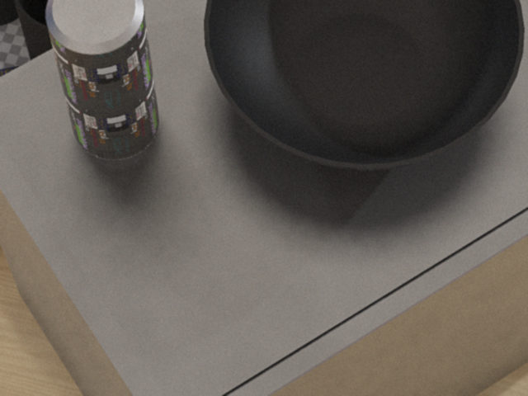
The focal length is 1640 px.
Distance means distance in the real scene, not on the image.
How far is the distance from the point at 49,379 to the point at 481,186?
42.4 cm

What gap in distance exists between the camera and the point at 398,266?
961 millimetres

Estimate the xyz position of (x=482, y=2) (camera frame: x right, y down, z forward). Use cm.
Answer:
(13.3, -12.0, 100.2)

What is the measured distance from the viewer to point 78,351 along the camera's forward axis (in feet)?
3.565

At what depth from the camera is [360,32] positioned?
102.6 cm

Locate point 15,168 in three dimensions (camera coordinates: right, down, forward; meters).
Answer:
(-0.150, -0.018, 0.991)

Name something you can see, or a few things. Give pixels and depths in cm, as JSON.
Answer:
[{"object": "can", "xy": [106, 74], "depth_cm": 89.6}]

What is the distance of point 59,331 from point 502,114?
1.134ft

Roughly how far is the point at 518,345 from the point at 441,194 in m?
0.244

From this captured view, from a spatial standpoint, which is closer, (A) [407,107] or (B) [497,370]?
(A) [407,107]

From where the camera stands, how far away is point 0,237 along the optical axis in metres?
1.162

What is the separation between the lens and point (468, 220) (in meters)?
0.974

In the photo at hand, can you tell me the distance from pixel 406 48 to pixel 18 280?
0.371m

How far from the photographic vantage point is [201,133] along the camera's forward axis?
1001mm

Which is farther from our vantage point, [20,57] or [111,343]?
[20,57]

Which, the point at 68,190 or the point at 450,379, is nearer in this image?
the point at 68,190

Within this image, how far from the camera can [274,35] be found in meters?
1.019

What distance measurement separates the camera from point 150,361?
93.7cm
